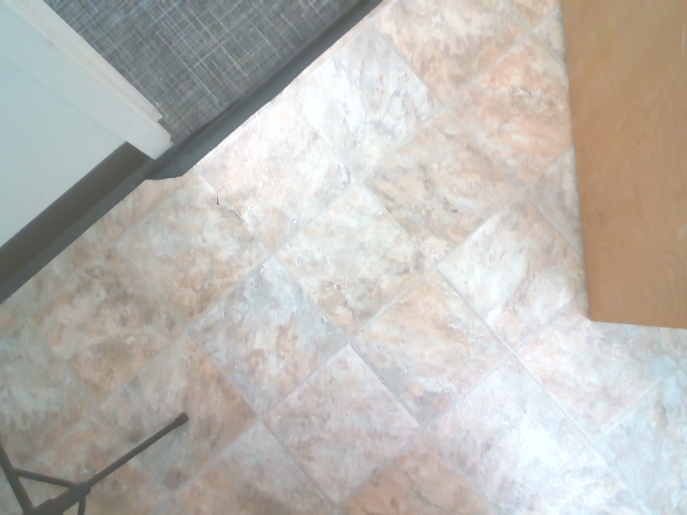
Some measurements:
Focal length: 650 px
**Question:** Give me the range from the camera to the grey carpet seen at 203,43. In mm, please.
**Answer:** Roughly 1120 millimetres.

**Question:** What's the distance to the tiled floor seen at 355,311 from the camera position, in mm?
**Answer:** Approximately 1105 millimetres.

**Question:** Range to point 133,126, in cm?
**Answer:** Roughly 98.4 centimetres from the viewpoint.

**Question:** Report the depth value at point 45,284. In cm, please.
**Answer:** Maybe 111.0 centimetres.

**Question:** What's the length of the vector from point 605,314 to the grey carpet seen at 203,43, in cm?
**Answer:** That's roughly 80.1 centimetres.

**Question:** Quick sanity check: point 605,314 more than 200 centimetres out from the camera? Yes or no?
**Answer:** No.

